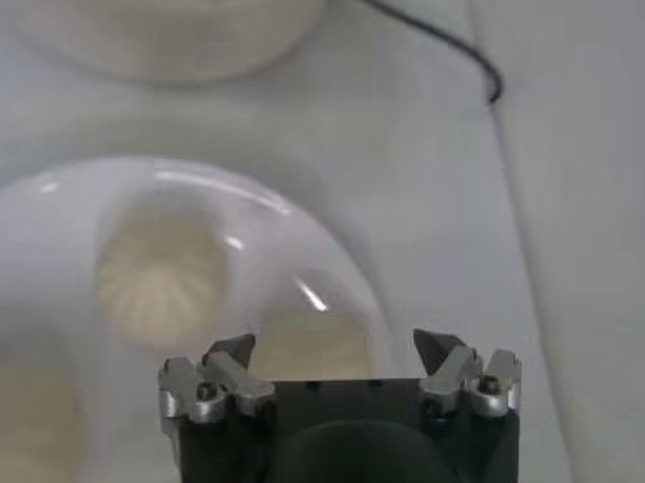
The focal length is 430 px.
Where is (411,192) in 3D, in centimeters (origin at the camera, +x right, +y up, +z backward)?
(7.6, 4.2, -37.1)

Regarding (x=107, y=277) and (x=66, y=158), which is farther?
(x=66, y=158)

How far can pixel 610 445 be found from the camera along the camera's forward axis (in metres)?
0.329

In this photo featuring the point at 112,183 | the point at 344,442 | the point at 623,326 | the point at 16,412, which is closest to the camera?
the point at 344,442

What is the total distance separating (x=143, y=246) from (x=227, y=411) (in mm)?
156

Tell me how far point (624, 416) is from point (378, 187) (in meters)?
0.256

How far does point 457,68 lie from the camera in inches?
16.85

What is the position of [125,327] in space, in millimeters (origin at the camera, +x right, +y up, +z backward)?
(-120, -53, -263)

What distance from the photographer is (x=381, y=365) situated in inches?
11.99

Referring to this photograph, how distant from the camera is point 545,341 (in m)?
0.367

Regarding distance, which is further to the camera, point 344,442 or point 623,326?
point 623,326

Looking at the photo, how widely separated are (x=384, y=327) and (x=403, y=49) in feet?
0.884

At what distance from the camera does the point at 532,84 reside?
0.391 m

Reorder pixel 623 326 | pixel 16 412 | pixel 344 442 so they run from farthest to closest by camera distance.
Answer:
1. pixel 623 326
2. pixel 16 412
3. pixel 344 442

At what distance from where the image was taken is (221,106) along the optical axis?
0.344m

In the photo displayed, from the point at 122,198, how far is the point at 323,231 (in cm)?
13.6

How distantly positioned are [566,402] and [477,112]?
10.73 inches

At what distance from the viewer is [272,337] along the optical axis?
28.6 cm

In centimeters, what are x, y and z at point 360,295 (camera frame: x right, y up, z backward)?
(2.7, -3.9, -30.9)

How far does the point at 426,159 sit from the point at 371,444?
30.2 centimetres

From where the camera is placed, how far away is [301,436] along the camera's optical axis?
0.425 feet

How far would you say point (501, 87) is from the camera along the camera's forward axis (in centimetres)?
42.1

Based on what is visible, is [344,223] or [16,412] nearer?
[16,412]
